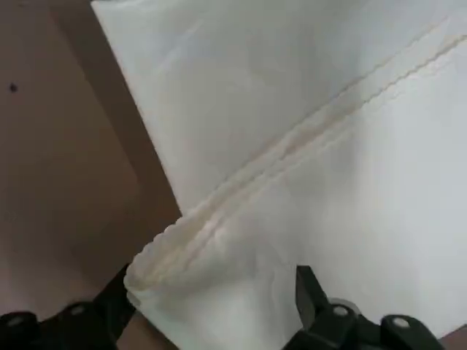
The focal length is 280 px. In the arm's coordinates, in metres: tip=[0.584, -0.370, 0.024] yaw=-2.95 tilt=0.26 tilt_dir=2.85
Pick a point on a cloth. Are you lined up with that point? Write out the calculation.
Cloth: at (355, 196)
Where the gripper would land: (217, 262)
Error right in the picture ≈ 0.091 m
Error up in the picture ≈ 0.031 m
Picture right, in the arm's axes = (cos(yaw), sin(yaw)) = (cos(-2.95), sin(-2.95)) = (-0.982, -0.190)
Picture up, in the arm's axes = (-sin(yaw), cos(yaw)) = (0.190, -0.982)
Move = error right * picture right + error up * picture up = 0.091 * (-0.982, -0.190) + 0.031 * (0.190, -0.982) = (-0.083, -0.048) m
Target = tip + move = (0.584, -0.370) + (-0.083, -0.048) = (0.501, -0.418) m
Length of the move = sqrt((-0.083)^2 + (-0.048)^2) = 0.096 m
Lined up (within 0.02 m)? 0.096 >= 0.02, so no
